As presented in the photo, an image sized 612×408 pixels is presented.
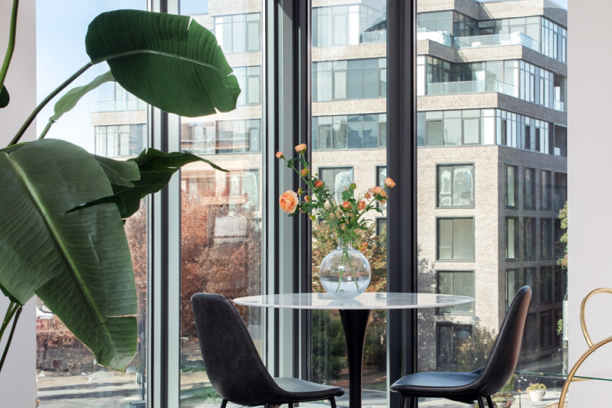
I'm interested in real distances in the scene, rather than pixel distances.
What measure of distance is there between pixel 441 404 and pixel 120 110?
7.04ft

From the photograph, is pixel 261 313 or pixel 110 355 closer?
pixel 110 355

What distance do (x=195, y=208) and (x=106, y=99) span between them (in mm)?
743

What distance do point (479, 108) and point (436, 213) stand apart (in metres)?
0.58

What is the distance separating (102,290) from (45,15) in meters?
2.39

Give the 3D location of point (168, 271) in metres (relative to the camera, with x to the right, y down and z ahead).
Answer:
(-0.67, 0.33, 4.10)

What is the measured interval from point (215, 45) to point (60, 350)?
1964 mm

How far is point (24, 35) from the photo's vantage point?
9.76 feet

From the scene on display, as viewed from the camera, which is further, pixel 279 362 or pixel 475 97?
pixel 279 362

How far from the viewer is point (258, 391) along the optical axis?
3166 millimetres

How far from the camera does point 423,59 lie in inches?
169

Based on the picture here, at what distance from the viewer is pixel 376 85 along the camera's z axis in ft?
14.7

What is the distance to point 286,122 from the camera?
4782mm

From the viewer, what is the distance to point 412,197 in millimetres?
4288

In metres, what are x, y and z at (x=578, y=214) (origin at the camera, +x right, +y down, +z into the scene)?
(1.07, 0.04, 3.13)

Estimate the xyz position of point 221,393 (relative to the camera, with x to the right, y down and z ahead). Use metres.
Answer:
(-0.33, 0.75, 3.26)

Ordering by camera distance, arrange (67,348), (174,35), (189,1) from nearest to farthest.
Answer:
(174,35), (67,348), (189,1)

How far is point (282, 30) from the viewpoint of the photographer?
4801mm

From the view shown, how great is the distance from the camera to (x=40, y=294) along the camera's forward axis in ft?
5.30

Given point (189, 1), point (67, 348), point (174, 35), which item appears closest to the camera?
point (174, 35)

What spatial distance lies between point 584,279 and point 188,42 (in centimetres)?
181

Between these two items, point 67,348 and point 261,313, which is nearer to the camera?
point 67,348

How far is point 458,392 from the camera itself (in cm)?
318
